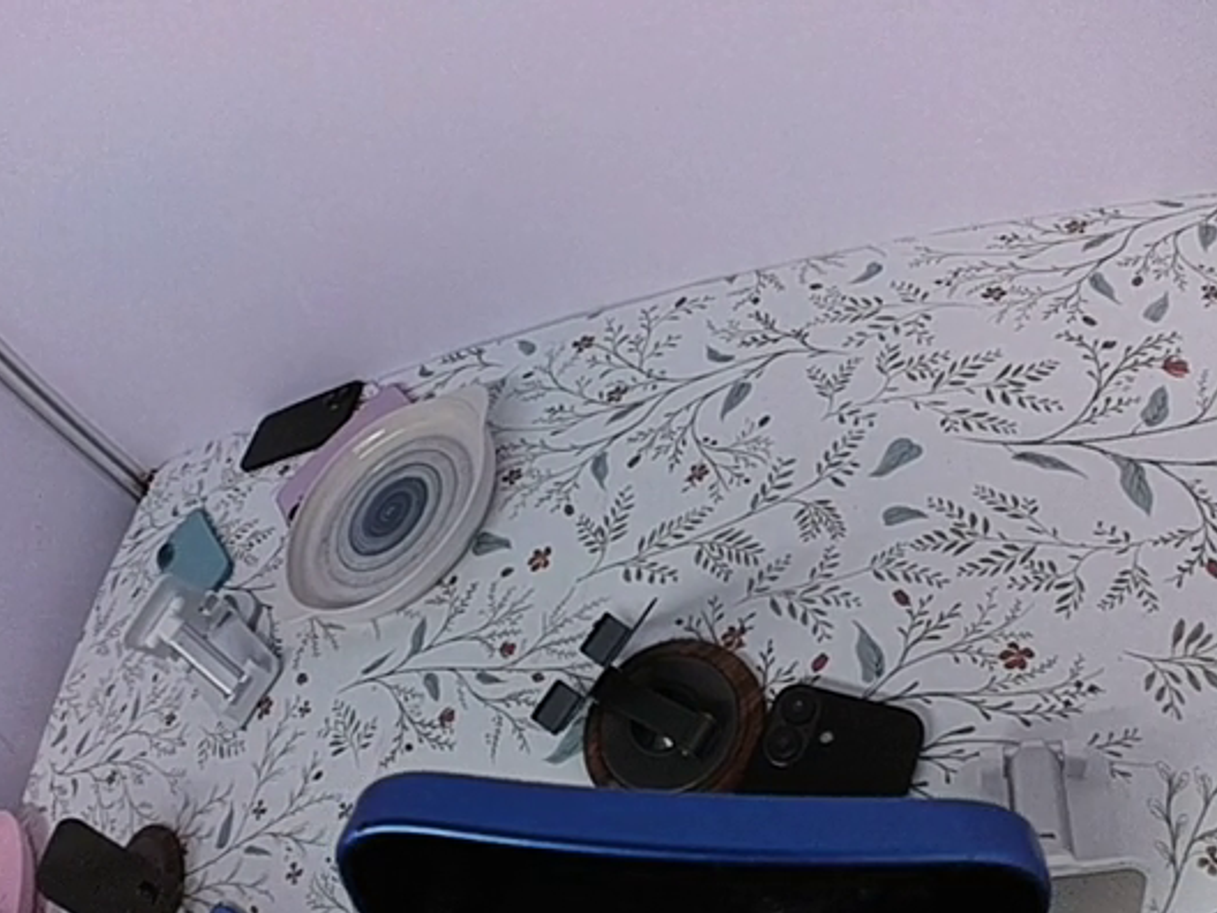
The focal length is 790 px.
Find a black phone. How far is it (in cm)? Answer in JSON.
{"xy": [830, 743], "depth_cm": 33.0}
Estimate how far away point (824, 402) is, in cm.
45.5
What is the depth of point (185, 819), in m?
0.47
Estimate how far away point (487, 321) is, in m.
0.62
